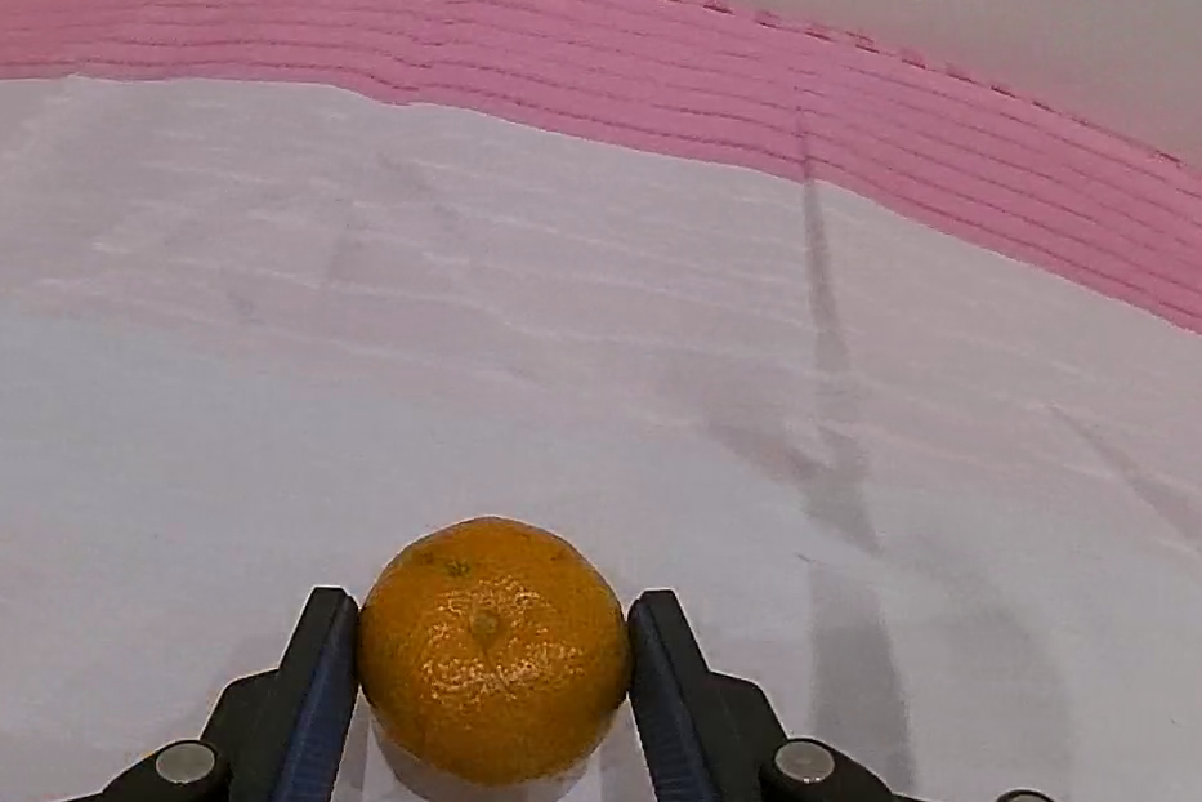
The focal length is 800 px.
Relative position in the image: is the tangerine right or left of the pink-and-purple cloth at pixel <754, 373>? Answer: left
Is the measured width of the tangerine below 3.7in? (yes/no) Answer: yes
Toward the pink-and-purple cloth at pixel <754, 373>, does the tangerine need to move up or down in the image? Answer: up
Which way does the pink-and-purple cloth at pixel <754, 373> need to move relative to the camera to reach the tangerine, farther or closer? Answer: closer
